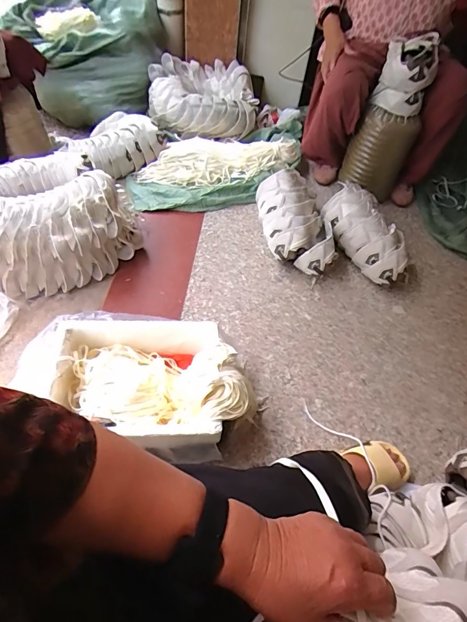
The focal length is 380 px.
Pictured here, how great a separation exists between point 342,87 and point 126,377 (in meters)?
1.01

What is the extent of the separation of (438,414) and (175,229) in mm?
926

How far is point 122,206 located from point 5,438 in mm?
996

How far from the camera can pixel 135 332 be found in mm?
841

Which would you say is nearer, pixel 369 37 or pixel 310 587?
pixel 310 587

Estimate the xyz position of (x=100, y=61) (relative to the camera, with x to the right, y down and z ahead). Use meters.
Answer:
(-0.523, -0.986, 1.498)

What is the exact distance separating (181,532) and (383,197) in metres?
1.39

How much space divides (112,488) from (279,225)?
964 mm

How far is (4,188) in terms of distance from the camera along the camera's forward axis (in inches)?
42.75

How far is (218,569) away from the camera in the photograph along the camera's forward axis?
11.19 inches

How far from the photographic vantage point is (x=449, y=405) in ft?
3.11

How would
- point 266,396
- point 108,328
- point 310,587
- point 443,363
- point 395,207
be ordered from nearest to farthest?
point 310,587
point 108,328
point 266,396
point 443,363
point 395,207

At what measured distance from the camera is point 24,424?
0.845ft

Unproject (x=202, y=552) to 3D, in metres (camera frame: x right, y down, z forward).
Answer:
(-0.023, 0.181, 0.284)

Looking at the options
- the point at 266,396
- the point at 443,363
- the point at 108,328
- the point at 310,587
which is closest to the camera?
the point at 310,587

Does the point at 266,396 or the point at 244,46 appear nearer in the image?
the point at 266,396

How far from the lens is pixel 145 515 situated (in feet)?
0.92

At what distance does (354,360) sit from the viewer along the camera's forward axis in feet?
3.31

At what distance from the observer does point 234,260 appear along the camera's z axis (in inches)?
47.01

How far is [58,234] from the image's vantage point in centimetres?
97.8

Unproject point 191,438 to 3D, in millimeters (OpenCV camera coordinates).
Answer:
(-77, 237, 703)

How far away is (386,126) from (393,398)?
0.82 metres
